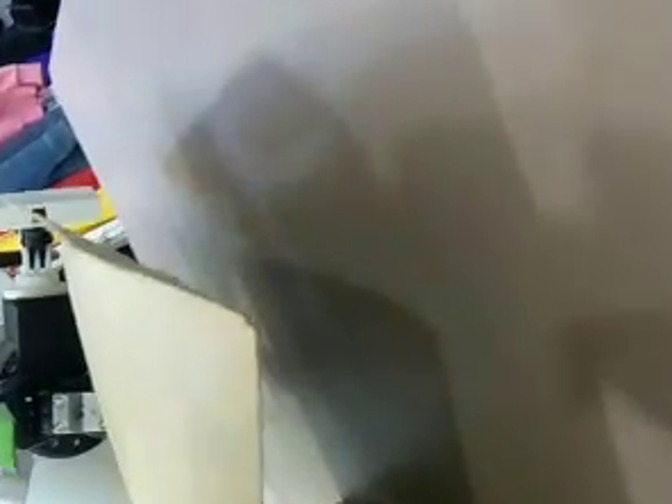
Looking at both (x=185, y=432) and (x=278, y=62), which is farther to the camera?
(x=278, y=62)

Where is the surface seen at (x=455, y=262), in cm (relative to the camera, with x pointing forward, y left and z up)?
(14.8, -2.2, -0.2)

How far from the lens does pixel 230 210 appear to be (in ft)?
1.013

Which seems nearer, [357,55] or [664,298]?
[664,298]

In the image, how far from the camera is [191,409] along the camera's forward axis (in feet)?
0.477

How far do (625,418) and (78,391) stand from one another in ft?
1.114

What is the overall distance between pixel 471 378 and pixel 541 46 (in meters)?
0.086

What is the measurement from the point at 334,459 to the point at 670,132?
28.2 cm

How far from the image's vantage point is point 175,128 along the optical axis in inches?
13.01

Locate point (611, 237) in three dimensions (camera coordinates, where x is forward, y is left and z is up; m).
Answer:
(0.100, -0.035, 0.002)

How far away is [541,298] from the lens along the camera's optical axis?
12.4 centimetres

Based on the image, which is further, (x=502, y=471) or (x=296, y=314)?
(x=296, y=314)

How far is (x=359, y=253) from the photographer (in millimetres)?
197

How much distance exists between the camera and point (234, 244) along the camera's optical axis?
0.333 m

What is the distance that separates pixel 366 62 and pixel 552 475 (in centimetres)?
8.2

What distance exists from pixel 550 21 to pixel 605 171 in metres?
0.019

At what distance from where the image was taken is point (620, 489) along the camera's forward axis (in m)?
0.124

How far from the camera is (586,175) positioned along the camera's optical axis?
0.327ft

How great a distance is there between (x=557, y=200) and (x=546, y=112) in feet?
0.043

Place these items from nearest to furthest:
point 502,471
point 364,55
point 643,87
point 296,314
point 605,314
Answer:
point 643,87 → point 605,314 → point 364,55 → point 502,471 → point 296,314

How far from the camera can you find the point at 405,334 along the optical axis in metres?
0.192

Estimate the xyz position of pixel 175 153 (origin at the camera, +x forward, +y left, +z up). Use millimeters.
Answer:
(360, 70, 45)

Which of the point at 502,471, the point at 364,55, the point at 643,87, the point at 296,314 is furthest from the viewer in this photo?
the point at 296,314
